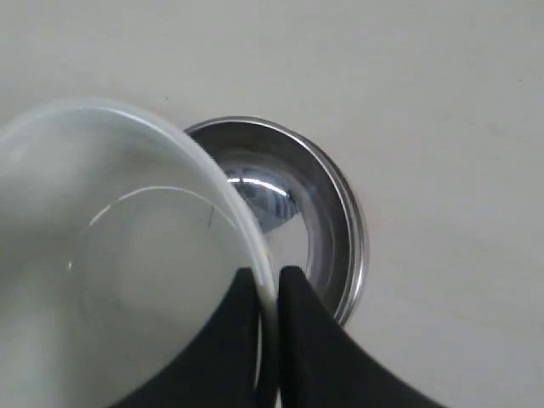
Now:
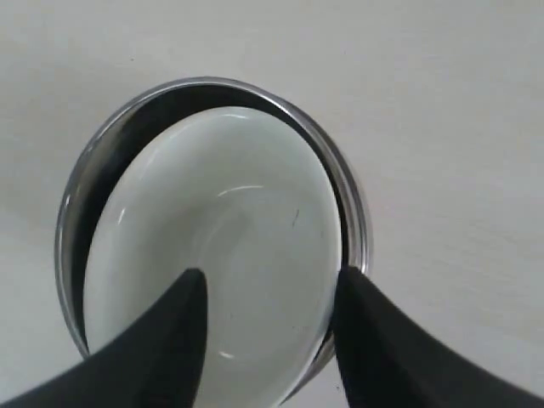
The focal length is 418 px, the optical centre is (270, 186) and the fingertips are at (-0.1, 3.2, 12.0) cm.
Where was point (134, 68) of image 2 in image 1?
[170, 105]
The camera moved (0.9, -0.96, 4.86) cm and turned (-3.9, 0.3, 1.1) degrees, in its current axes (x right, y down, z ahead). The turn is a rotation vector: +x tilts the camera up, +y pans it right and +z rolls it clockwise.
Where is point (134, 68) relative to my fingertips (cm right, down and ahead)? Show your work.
Same point in image 1: (170, 105)
Lens distortion: small
With the camera's turn undone = (170, 105) rotated by (3.9, -0.3, -1.1) degrees = (164, 77)
Shift in x = 164 − 134 = 30 px
Pixels from centre = 164 − 270 = -106 px
Depth = (focal length × move right − pixels from centre × move ahead) / shift = (418 × 0.9 − (-106) × 4.86) / 30 = (376.2 − (-515.16)) / 30 = 891.36 / 30 = 29.7 cm
Right of the camera = (x − centre x) × depth / focal length = (134 − 270) × 29.7 / 418 = -9.7 cm
Down from the camera = (y − centre y) × depth / focal length = (68 − 186) × 29.7 / 418 = -8.4 cm
From the fingertips = (right, down, depth) − fingertips = (-9.7, -8.4, 29.7) − (-0.1, 3.2, 12.0) = (-9.6, -11.6, 17.7) cm
Would closing now pinch that exact spot? no
